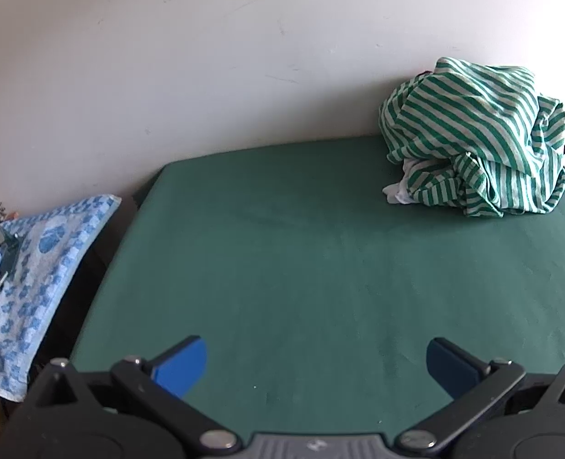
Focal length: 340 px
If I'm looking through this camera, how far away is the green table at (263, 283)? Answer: 39 centimetres
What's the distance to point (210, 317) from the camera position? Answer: 36 centimetres
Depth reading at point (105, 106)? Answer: 61 centimetres
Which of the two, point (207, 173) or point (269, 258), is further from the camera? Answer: Point (207, 173)
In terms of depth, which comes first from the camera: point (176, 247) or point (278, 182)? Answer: Point (176, 247)
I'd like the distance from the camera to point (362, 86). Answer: 57 centimetres
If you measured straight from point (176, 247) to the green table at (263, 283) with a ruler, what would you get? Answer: 16 centimetres
